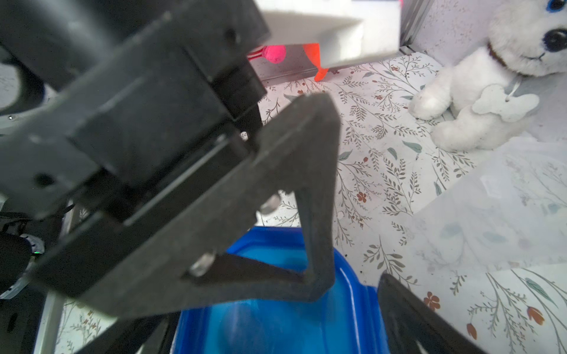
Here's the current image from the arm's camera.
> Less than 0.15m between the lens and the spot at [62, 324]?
nope
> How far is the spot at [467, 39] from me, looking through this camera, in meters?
0.406m, roughly.
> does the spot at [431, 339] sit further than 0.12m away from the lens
nope
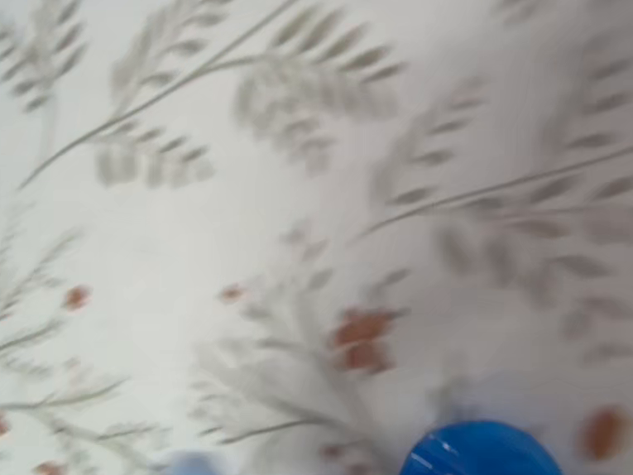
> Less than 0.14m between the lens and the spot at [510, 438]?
yep
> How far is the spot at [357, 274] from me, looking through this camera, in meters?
0.116m, roughly.
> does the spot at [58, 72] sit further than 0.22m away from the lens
nope
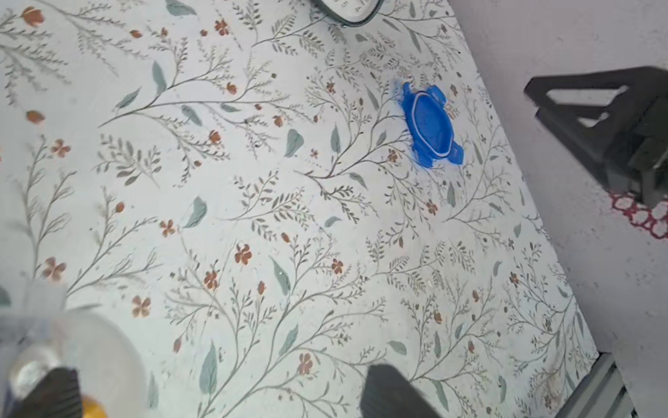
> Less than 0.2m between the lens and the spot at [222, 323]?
nope
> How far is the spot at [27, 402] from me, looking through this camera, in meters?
0.069m, roughly.
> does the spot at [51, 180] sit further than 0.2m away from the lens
yep
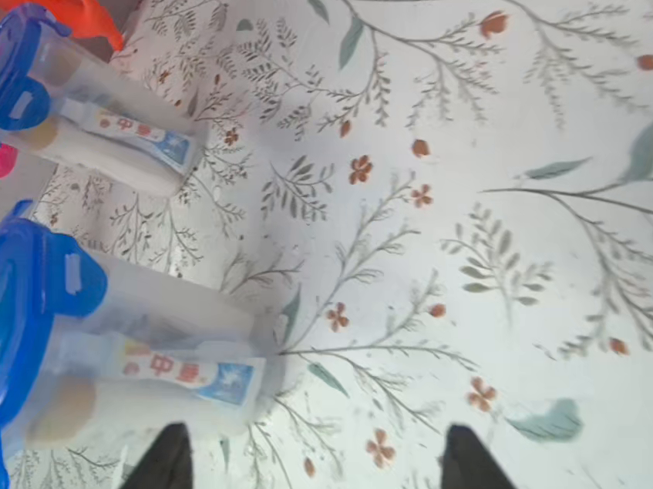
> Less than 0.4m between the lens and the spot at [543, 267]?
yep
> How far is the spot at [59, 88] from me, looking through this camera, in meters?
0.311m, roughly.
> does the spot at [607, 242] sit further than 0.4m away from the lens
nope
